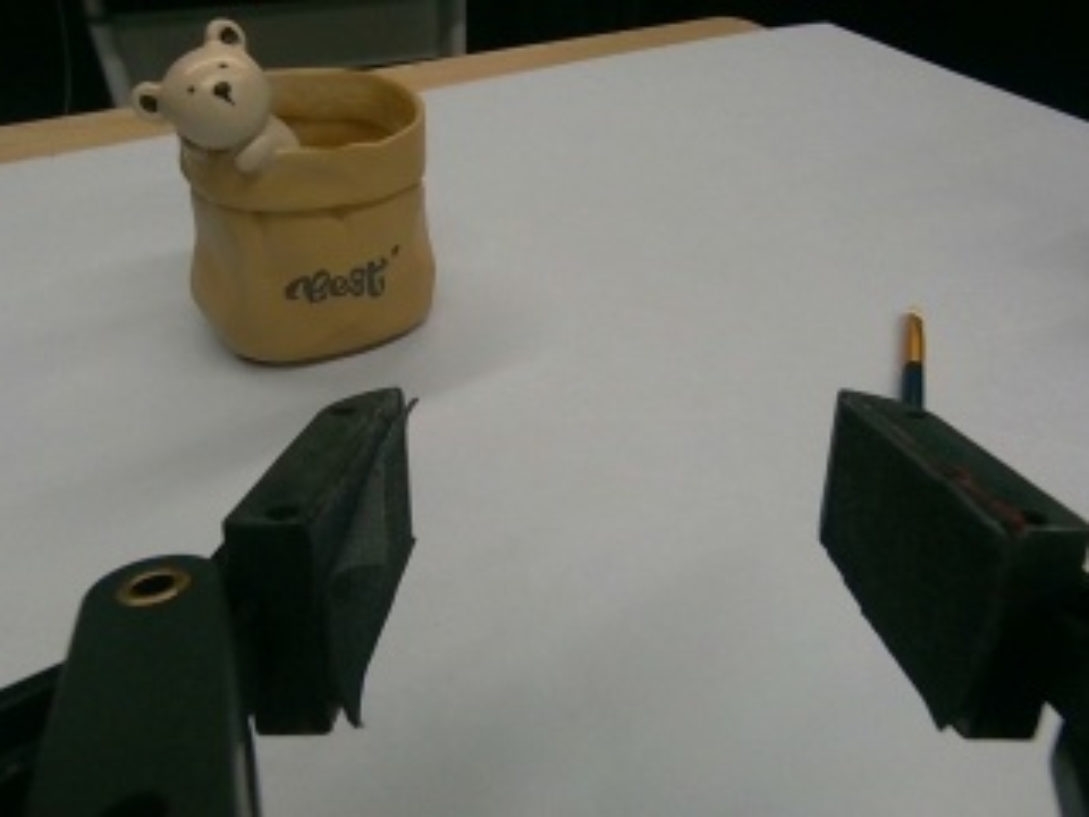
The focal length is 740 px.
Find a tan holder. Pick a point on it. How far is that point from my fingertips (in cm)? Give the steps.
Where the fingertips would meet: at (615, 451), depth ≈ 11.2 cm
Tan holder: at (314, 246), depth ≈ 23.0 cm
Forward = object depth − fingertip depth = 23.0 − 11.2 = 11.8 cm
Right of the fingertips ≈ -8.3 cm
Down from the fingertips ≈ -5.7 cm
Distance = √(forward² + right² + down²) = √(11.8² + (-8.3)² + (-5.7)²) = 15.5 cm
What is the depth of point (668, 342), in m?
0.284
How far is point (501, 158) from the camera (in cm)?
39.1
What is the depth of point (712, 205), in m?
0.370
